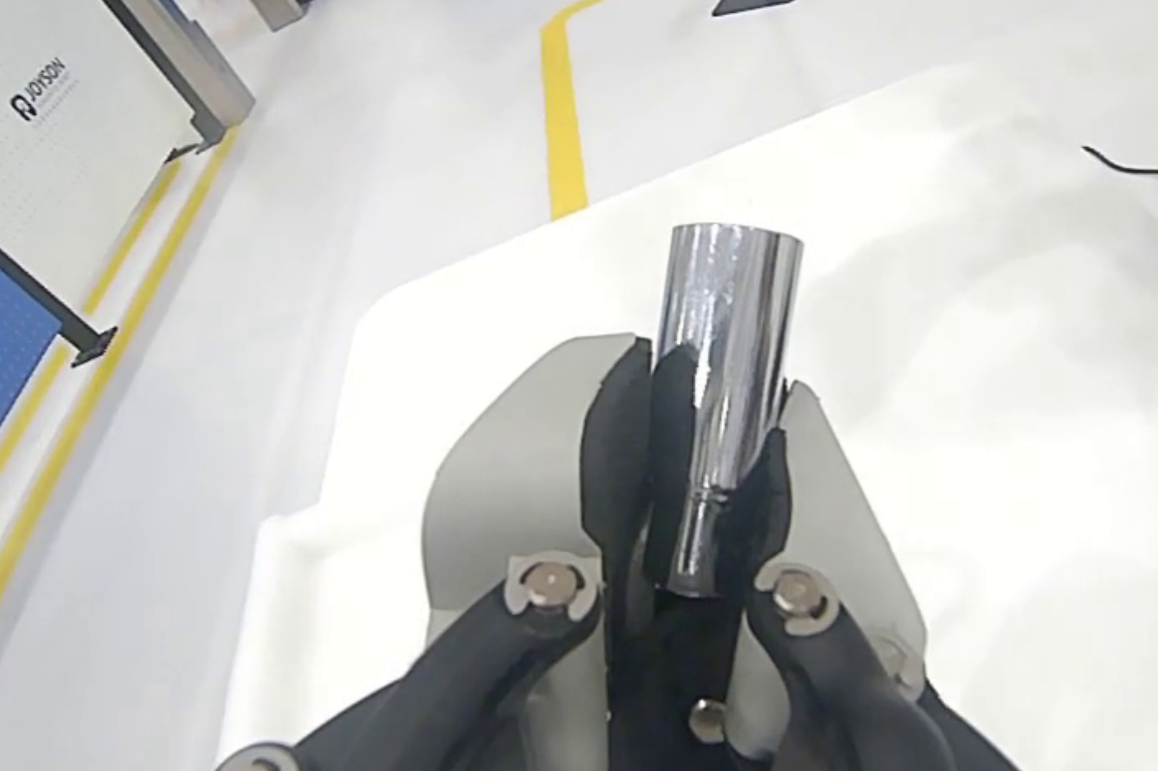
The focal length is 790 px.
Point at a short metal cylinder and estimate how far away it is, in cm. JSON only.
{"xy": [717, 396], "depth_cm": 10.9}
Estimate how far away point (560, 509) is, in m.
0.09
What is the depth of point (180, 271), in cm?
279.2
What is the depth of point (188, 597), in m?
1.58
